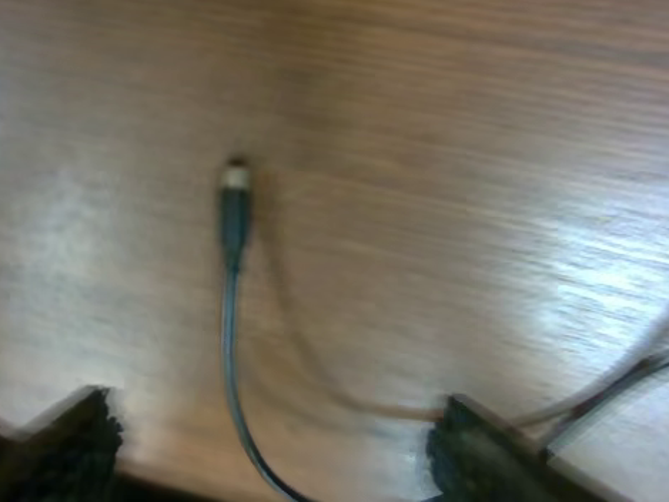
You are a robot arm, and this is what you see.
the charger at column 237, row 223 left-right relation to gripper:
Left
the charger at column 237, row 223 depth along approach from the jaw tips:
6cm
